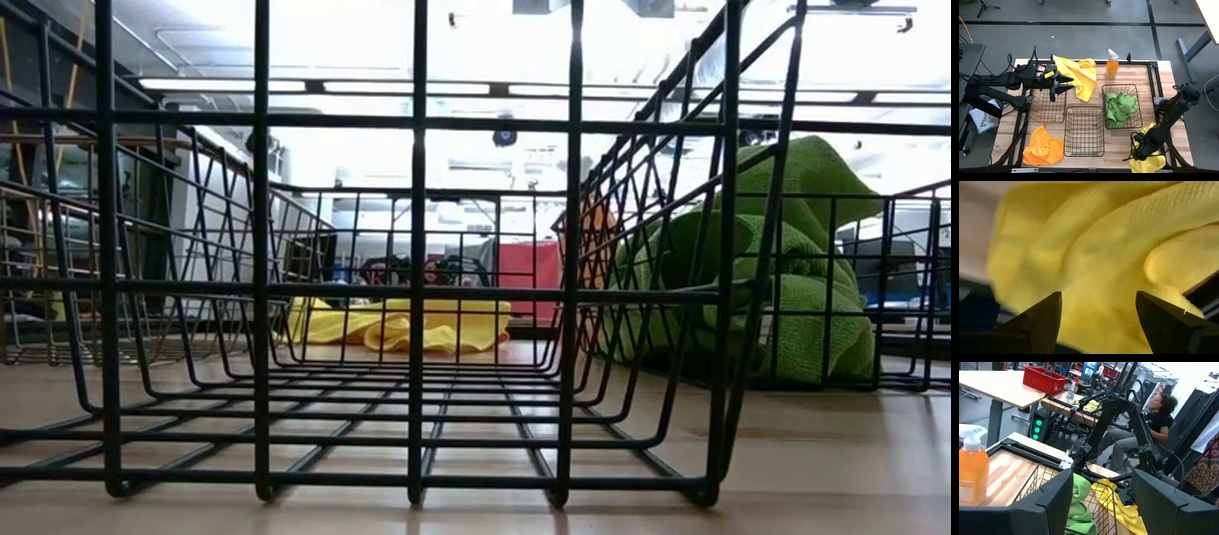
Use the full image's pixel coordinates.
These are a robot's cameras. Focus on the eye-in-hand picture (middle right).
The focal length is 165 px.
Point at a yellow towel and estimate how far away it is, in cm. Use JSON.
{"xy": [1123, 255], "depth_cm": 14.2}
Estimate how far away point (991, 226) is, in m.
0.13
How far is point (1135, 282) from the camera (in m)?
0.16
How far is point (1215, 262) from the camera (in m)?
0.15
